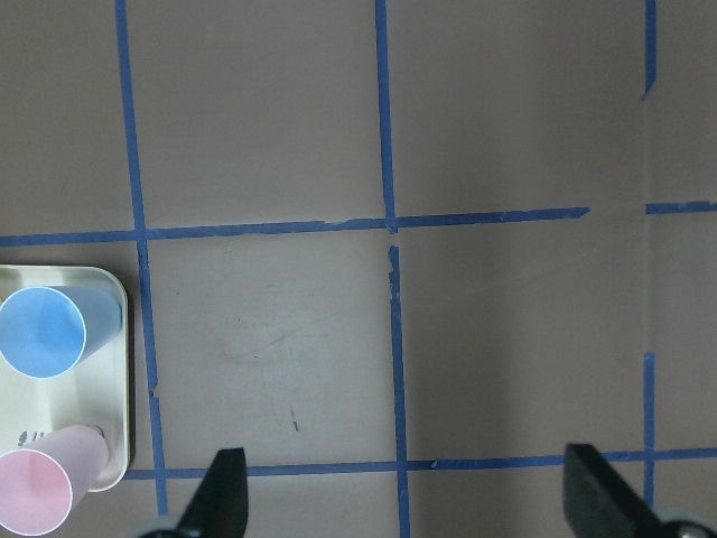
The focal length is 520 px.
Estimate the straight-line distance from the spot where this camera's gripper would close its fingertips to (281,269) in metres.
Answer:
0.35

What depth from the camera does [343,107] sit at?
48.3 centimetres

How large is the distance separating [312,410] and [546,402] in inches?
8.95

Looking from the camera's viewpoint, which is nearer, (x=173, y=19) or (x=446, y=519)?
(x=173, y=19)

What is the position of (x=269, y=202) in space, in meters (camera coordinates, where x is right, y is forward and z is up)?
(-0.087, 0.492, 0.065)

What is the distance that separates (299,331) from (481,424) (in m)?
0.20

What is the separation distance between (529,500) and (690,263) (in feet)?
0.90

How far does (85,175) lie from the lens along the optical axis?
0.49 meters

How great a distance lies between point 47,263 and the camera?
0.50 metres

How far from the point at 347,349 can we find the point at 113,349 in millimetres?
228

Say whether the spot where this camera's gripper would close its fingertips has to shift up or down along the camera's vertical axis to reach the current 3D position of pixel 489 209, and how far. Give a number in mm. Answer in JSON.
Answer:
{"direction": "up", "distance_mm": 116}

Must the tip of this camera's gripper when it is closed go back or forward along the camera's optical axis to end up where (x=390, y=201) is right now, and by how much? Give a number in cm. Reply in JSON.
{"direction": "forward", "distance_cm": 32.9}

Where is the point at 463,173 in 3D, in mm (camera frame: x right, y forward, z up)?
(95, 486, 92)

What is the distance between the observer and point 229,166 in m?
0.49

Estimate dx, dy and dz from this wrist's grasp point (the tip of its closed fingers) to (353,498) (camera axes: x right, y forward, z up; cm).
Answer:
(-2.1, 35.5, -16.8)

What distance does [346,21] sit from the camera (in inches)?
18.76

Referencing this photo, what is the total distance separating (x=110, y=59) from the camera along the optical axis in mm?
484

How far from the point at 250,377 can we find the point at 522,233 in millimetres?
295

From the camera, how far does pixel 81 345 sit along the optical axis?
486 mm

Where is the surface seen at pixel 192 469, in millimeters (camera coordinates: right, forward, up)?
(-168, 516, -197)

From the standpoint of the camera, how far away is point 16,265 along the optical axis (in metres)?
0.50

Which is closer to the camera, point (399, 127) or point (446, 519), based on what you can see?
point (399, 127)

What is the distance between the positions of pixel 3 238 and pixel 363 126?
1.194ft

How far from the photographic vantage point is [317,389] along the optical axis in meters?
0.51
